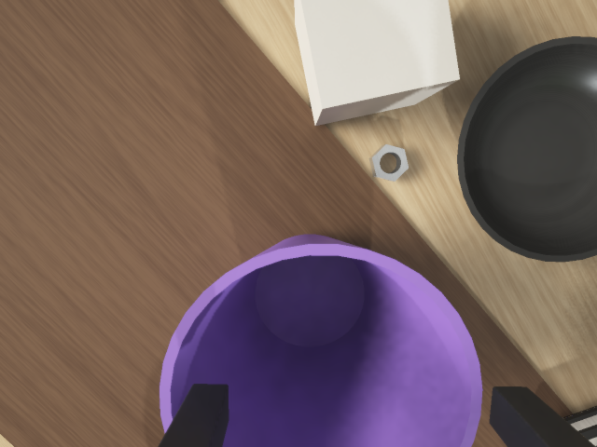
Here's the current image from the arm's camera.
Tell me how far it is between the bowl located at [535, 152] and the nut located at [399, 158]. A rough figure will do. around 68 millimetres
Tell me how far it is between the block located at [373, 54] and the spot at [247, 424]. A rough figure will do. around 139 millimetres
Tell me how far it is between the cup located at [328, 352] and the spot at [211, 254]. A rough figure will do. around 77 millimetres
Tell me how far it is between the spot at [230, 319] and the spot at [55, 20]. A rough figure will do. around 163 millimetres
